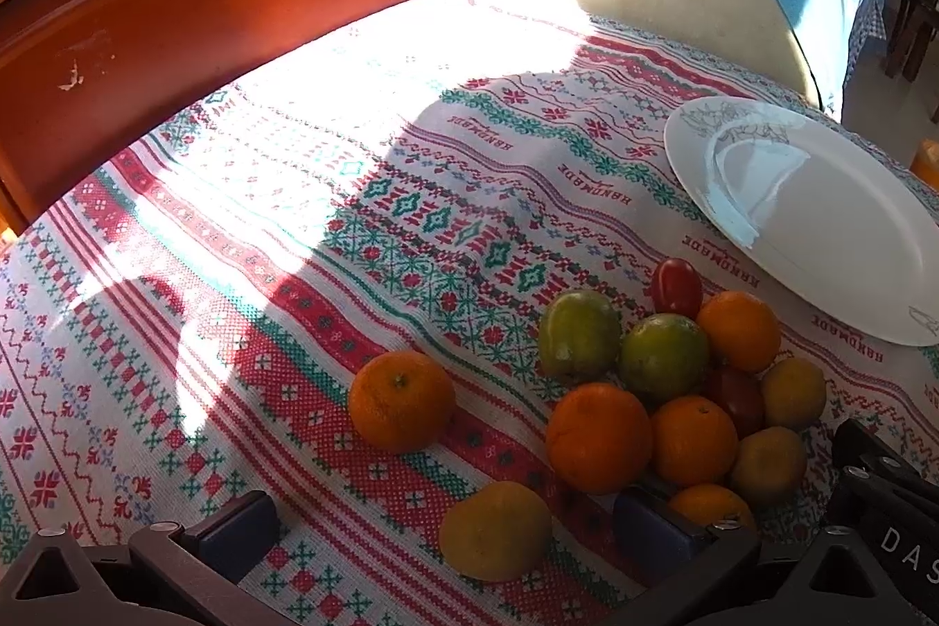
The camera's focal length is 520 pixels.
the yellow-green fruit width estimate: 0.031 meters
